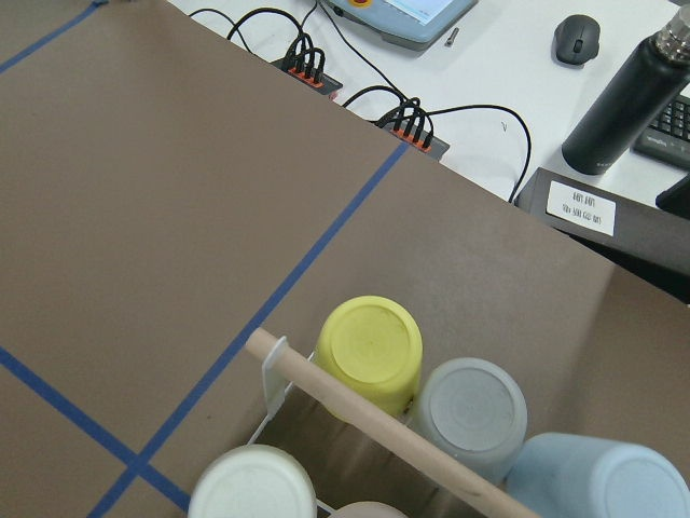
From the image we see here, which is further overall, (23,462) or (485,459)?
(23,462)

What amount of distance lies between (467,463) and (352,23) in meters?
0.70

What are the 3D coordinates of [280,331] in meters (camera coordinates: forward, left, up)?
(0.433, 0.057, -0.065)

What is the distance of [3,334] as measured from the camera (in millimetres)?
406

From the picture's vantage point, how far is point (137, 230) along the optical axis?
18.23 inches

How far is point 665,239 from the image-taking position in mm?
570

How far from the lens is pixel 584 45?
0.78m

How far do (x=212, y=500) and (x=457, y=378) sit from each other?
0.449 feet

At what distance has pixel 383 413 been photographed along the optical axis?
0.24m

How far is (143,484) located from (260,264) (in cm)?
19.8

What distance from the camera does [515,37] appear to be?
81.0cm

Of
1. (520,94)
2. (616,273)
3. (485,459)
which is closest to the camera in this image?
(485,459)

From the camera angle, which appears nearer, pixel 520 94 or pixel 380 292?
pixel 380 292

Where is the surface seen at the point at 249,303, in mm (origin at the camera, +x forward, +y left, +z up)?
(442, 86, -41)

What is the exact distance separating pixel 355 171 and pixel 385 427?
0.33 meters

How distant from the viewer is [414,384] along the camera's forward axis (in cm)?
28.1

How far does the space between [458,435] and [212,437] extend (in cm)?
21.4

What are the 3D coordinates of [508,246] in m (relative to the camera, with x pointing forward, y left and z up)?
(0.500, -0.162, 0.011)

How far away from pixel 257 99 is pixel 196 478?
0.39m

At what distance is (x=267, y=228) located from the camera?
480mm

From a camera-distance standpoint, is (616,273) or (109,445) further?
(616,273)

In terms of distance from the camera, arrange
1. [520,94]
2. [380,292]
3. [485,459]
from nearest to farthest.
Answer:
[485,459], [380,292], [520,94]

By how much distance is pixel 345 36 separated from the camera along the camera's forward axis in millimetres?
761
